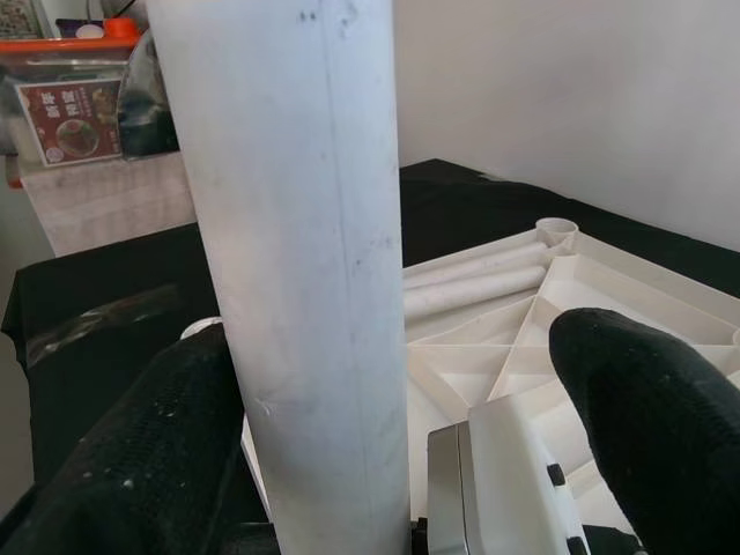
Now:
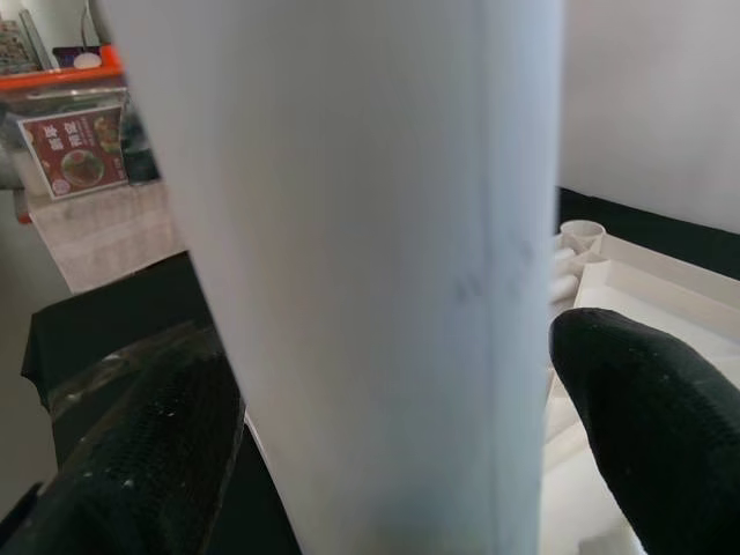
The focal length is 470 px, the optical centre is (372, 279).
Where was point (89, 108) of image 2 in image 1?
[88, 78]
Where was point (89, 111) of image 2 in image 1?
[88, 82]
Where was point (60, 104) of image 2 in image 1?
[60, 72]
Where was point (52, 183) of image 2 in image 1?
[46, 150]
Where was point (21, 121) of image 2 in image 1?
[19, 86]
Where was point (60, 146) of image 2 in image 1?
[57, 114]
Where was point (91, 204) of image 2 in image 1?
[84, 174]
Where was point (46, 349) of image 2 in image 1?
[27, 304]
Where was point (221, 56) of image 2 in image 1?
out of view
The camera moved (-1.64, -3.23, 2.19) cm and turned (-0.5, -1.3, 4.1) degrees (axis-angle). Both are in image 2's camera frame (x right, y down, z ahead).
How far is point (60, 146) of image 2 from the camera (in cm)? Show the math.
Match in image 1: (57, 114)
Lens distortion: small
Corrected for the turn = (57, 114) rotated by (0.5, 1.3, -4.1) degrees = (60, 134)
Shift in y = 134 - 146 = -12 px
Pixels from centre = 134 - 279 = -145 px
Depth = (focal length × move down - pixels from centre × move ahead) / shift = (470 × (-3.23) - (-145) × 2.19) / (-12) = (-1518.1 - (-317.55)) / (-12) = -1200.55 / (-12) = 100.0 cm
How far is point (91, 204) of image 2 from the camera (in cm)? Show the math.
Match in image 1: (84, 174)
Lens distortion: small
Corrected for the turn = (84, 174) rotated by (0.5, 1.3, -4.1) degrees = (91, 191)
Shift in y = 191 - 204 = -13 px
Pixels from centre = 191 - 279 = -88 px
Depth = (focal length × move down - pixels from centre × move ahead) / shift = (470 × (-3.23) - (-88) × 2.19) / (-13) = (-1518.1 - (-192.72)) / (-13) = -1325.38 / (-13) = 102.0 cm
